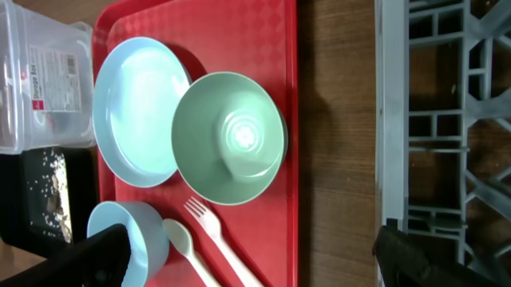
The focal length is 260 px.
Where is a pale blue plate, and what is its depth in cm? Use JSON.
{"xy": [142, 82], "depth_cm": 33.8}
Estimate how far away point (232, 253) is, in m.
0.280
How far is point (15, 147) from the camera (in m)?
0.302
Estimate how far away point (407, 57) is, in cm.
11.8
